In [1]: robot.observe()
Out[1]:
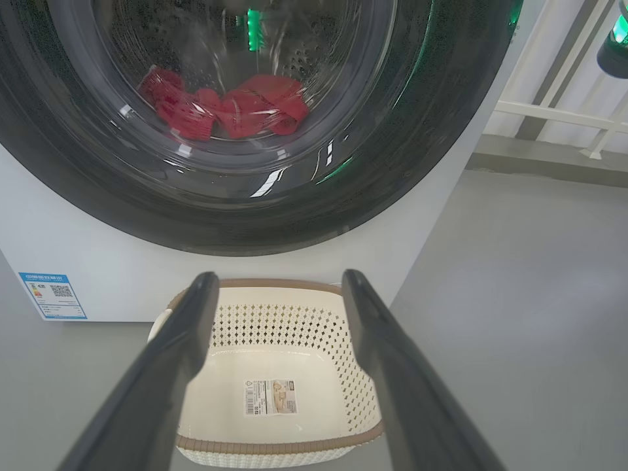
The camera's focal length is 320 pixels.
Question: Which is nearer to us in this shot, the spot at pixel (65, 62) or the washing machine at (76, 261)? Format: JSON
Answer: {"result": "spot at pixel (65, 62)"}

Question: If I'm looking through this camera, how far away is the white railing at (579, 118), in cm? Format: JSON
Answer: {"result_cm": 140.3}

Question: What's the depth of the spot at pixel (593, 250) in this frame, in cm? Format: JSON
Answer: {"result_cm": 98.1}

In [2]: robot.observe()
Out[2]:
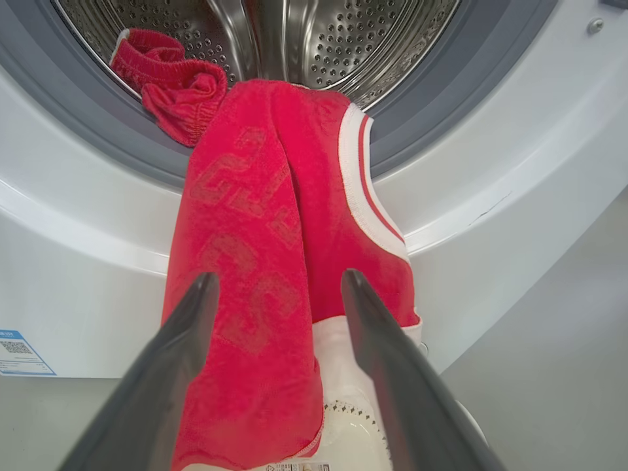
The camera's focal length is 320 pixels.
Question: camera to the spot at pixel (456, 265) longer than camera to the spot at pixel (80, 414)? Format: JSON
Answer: {"result": false}

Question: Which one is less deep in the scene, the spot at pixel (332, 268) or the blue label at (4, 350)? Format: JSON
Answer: {"result": "spot at pixel (332, 268)"}

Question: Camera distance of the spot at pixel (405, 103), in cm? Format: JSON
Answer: {"result_cm": 23.0}

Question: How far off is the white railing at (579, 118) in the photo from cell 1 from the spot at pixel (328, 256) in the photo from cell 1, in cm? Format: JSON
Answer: {"result_cm": 152.8}

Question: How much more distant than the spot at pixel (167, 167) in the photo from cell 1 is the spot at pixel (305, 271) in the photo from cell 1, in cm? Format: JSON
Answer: {"result_cm": 15.2}

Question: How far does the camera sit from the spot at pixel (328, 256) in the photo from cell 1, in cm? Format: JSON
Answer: {"result_cm": 47.8}

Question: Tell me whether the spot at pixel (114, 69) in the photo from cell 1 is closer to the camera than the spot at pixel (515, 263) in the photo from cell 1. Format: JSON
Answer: {"result": true}

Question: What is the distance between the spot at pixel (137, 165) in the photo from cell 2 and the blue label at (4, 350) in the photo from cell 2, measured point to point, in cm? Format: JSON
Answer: {"result_cm": 32.3}

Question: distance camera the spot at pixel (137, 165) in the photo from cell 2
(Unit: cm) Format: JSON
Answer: {"result_cm": 21.3}

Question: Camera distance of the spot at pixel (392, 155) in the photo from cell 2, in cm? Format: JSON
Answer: {"result_cm": 23.1}

